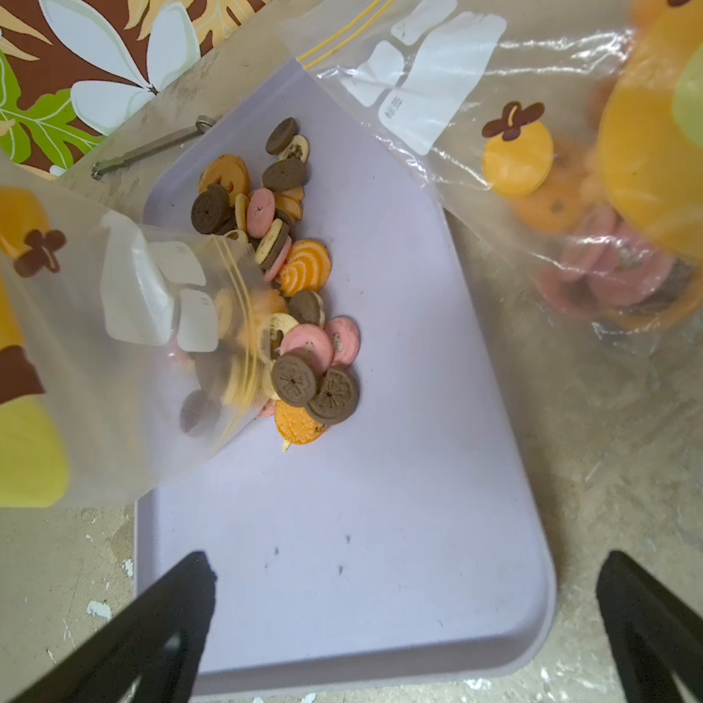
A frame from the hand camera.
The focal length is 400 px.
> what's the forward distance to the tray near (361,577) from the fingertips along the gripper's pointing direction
6.7 cm forward.
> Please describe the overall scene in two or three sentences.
A pale lavender tray rests on a worn, beige surface, with a pile of small round pieces in brown, pink, orange and cream near its upper left side. Two translucent, zip-top bags with printed designs are also visible, one over the left side of the tray and the other at the upper right. A slender metal object and a colourful printed cloth appear toward the upper left, and dark gripper tips are visible at the lower edges.
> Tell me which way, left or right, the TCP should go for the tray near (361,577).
I'd say left.
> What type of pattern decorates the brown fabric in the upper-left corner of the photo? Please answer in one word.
Floral
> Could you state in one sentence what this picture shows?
The picture shows small, colourful, round, biscuit-like pieces on a light purple tray, accompanied by two printed translucent bags.
